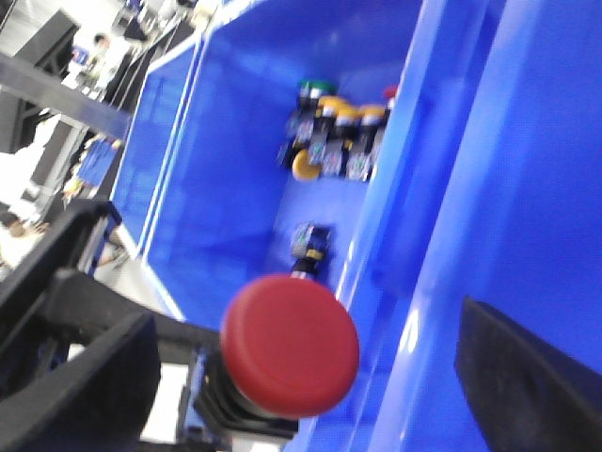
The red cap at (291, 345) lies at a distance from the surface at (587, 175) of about 5.2 inches.
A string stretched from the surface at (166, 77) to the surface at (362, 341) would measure 33.1 inches.
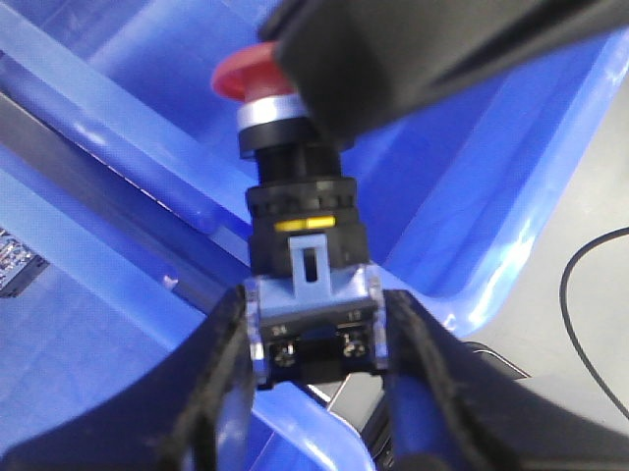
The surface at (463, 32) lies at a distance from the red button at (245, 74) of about 2.1 inches.
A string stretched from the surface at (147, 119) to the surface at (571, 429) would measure 6.5 inches.
